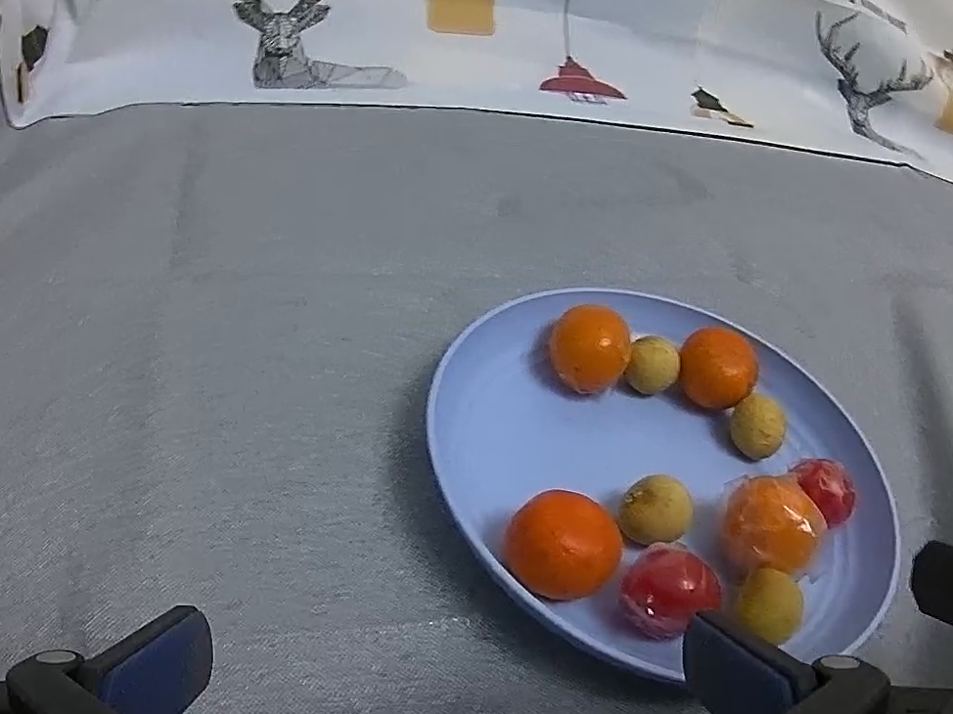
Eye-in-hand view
Which object lies further away from the lens, the orange fruit at (x=563, y=547) or the deer drawing at (x=280, y=57)?
Answer: The deer drawing.
Can the hand, opened 1 inch, get around the orange fruit at (x=563, y=547)?
Answer: No.
What's the range from the camera to the blue plate at (x=509, y=432)? Spell it out.
Answer: Twelve inches.
